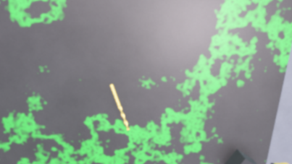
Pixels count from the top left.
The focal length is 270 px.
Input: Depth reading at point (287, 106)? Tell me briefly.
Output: Somewhere near 124 centimeters.
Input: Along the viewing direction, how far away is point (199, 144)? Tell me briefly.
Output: I'd say 43 centimeters.
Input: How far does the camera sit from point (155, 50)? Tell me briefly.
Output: I'd estimate 40 centimeters.
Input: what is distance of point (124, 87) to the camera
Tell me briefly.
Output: Looks like 41 centimeters.
